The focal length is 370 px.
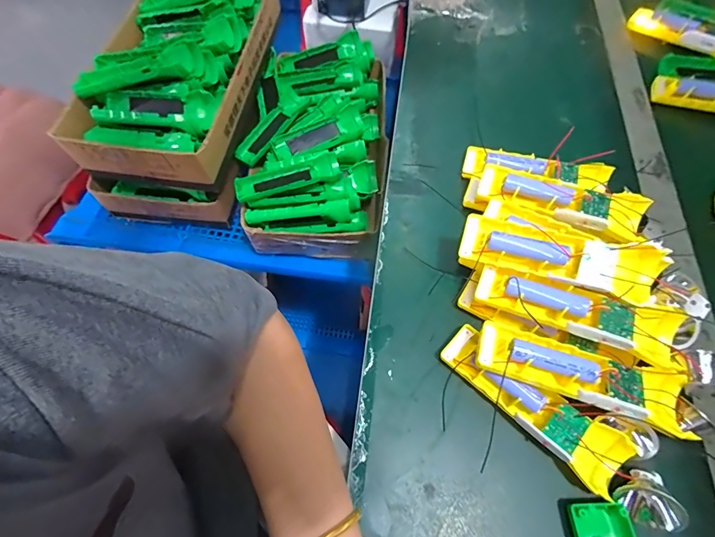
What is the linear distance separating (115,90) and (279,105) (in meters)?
0.241

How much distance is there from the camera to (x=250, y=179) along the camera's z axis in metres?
0.579

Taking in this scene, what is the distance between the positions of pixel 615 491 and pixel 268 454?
0.896ft

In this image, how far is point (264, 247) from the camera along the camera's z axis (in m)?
0.615

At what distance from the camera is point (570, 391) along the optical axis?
0.965 ft

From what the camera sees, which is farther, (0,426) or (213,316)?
(213,316)

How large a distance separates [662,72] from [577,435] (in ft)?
1.728

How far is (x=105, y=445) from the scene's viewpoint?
0.497 ft

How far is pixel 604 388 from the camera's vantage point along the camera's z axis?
29.6cm

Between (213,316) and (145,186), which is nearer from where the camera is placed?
(213,316)

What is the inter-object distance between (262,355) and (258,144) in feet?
1.554

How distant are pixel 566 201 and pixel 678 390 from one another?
0.188 metres

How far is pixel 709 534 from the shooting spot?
289mm

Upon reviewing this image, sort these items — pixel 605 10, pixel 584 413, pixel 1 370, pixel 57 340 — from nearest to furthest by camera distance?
pixel 1 370 → pixel 57 340 → pixel 584 413 → pixel 605 10

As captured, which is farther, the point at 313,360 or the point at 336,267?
the point at 313,360

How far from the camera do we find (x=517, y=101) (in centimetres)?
50.7

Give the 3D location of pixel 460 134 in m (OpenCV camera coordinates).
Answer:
(0.136, -0.177, 0.488)

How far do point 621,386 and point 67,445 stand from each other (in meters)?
0.352

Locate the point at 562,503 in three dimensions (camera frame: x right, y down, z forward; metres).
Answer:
(0.167, 0.191, 0.301)

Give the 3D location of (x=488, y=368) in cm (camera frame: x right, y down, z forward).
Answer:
(10.8, 8.3, 30.7)

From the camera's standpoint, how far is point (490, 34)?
0.579 m

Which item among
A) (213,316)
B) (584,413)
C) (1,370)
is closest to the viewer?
(1,370)

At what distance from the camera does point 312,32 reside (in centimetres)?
89.4
